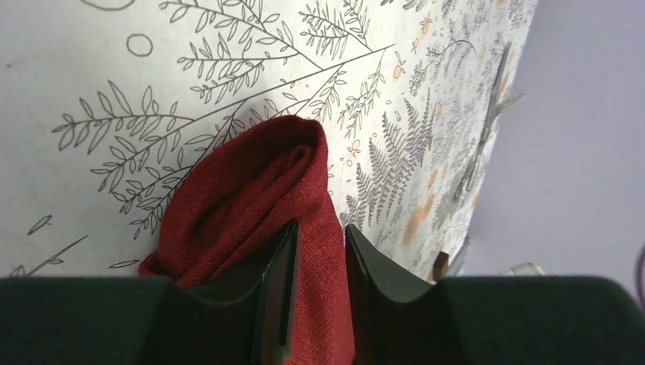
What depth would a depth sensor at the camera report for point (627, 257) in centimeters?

~61.3 cm.

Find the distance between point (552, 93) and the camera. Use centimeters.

~58.6 cm.

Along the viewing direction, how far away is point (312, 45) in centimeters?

~13.5 cm.

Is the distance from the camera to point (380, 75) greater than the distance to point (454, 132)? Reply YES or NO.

NO.

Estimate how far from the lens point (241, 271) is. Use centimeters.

~8.9 cm.

